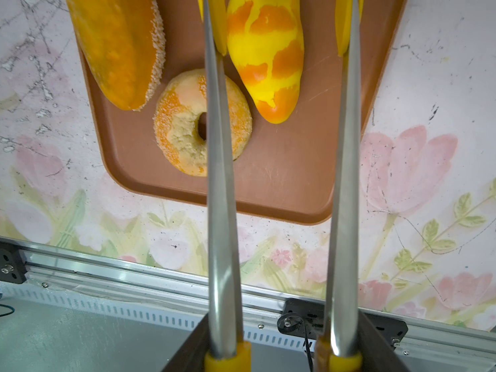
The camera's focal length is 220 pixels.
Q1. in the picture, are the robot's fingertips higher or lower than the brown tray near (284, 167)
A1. Lower

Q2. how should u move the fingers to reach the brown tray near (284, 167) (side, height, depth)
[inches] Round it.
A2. Right: 0 inches, up: 0 inches, forward: 7 inches

